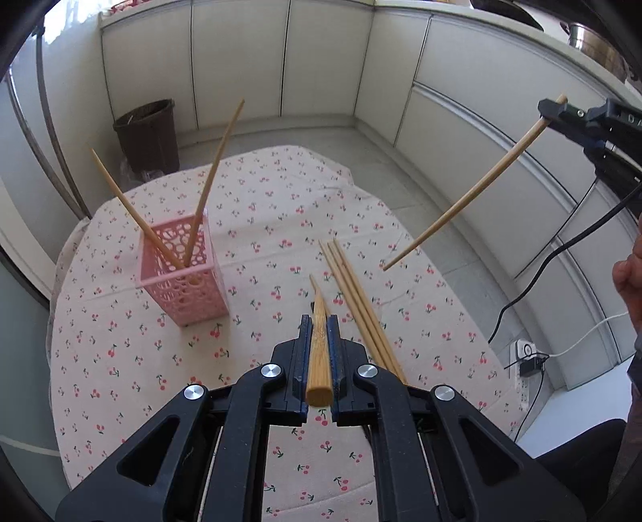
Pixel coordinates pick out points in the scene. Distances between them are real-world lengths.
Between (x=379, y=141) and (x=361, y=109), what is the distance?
211mm

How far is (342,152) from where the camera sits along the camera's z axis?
1060mm

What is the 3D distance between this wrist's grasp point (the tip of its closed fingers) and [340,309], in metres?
0.169

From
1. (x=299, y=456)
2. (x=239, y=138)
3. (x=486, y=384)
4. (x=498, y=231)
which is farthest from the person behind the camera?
(x=239, y=138)

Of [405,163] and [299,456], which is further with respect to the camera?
[405,163]

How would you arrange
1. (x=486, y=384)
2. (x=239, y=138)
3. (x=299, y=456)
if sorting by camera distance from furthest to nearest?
1. (x=239, y=138)
2. (x=486, y=384)
3. (x=299, y=456)

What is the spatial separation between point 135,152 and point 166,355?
834mm

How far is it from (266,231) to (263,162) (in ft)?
0.631

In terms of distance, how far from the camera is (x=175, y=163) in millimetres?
825

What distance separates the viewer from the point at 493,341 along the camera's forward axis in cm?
56.7

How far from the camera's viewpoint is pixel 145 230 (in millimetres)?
202

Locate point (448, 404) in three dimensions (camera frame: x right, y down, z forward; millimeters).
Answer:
(40, 45, 61)

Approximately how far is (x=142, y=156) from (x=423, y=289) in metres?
0.975

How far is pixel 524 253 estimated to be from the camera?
1.781 ft

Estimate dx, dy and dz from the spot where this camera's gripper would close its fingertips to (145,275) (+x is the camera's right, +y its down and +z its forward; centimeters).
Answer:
(-16.2, -2.3, 5.7)

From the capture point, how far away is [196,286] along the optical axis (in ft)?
0.679

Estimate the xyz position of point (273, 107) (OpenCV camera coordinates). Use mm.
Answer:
(-233, -744, 1007)

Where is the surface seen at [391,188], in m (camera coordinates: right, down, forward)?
(0.280, -0.294, 0.930)

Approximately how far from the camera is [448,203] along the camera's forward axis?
82.8 cm

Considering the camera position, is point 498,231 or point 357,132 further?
point 357,132

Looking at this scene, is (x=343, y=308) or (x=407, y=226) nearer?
(x=343, y=308)

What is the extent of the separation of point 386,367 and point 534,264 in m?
0.609

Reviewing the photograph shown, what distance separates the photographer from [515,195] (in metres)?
0.530

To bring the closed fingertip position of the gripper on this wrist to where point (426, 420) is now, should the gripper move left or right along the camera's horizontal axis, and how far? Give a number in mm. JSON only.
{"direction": "right", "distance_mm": 35}

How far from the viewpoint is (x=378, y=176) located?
967mm

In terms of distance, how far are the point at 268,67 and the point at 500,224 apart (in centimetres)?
110.1

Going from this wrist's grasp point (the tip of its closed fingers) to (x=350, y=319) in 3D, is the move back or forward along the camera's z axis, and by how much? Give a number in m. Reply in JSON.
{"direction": "forward", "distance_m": 0.159}
